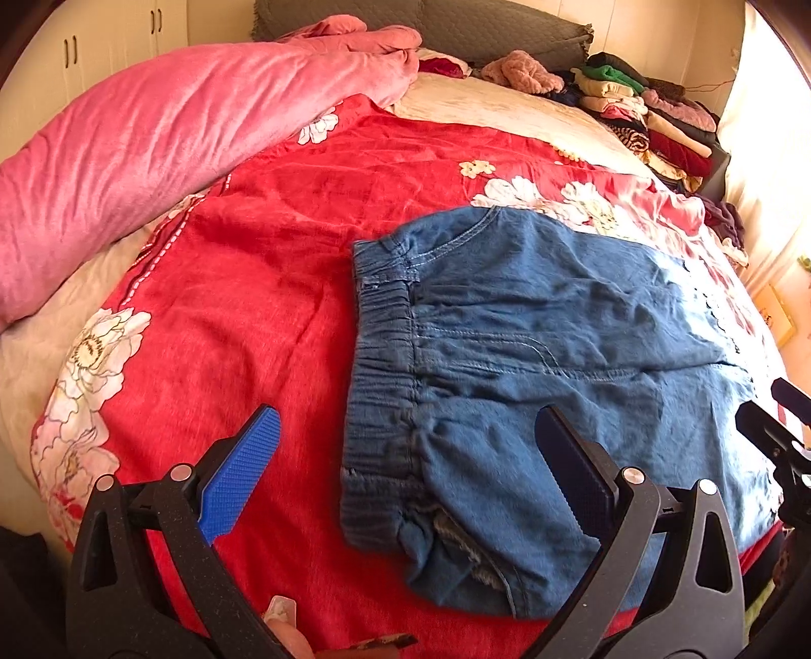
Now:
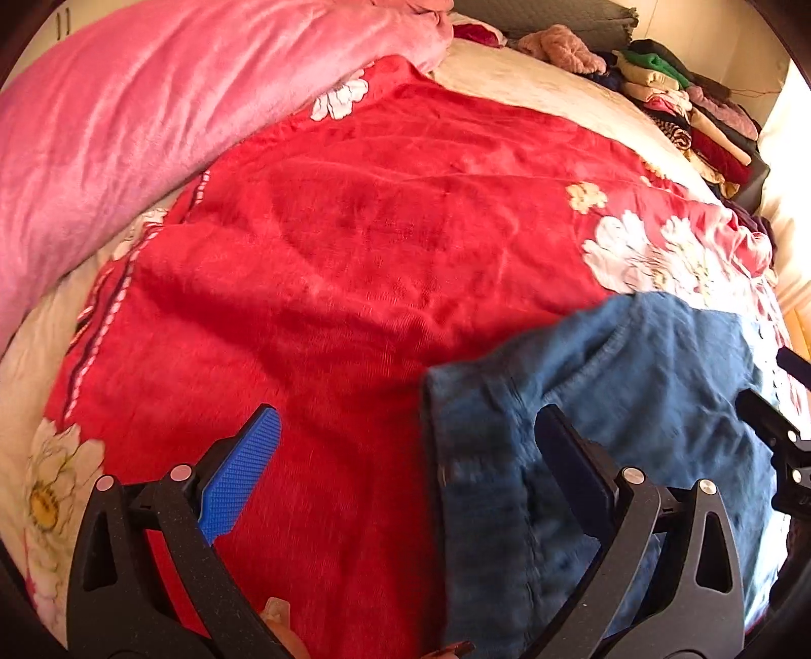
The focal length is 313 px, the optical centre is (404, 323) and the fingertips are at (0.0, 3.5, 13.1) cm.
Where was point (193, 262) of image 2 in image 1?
[230, 209]
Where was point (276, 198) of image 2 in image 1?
[278, 181]
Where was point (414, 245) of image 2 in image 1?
[354, 199]
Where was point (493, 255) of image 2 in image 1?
[402, 201]
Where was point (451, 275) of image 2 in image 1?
[374, 211]
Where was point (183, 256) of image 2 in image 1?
[223, 207]
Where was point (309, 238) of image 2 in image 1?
[296, 199]
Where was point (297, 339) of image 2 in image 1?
[288, 243]
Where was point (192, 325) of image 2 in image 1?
[225, 247]
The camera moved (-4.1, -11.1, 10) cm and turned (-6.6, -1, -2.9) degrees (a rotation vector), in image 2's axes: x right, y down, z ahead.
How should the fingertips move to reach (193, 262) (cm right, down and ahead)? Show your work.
Match in image 1: (230, 209)
Lens distortion: too large to triangulate
Depth ~ 14.1 cm
Right of the camera ~ -11.6 cm
Down from the camera ~ -3.4 cm
From the fingertips = (right, down, depth) - fingertips = (-11.6, -3.4, 14.1) - (0.0, 3.5, 13.1) = (-11.6, -6.9, 1.0) cm
Between the fingers? no
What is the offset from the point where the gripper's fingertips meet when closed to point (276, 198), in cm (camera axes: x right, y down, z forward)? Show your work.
Match in image 1: (278, 181)
Lens distortion: too large to triangulate
Depth ~ 17.1 cm
Right of the camera ~ -7.9 cm
Down from the camera ~ -7.7 cm
From the fingertips = (right, down, depth) - fingertips = (-7.9, -7.7, 17.1) - (0.0, 3.5, 13.1) = (-7.9, -11.2, 4.0) cm
Between the fingers? no
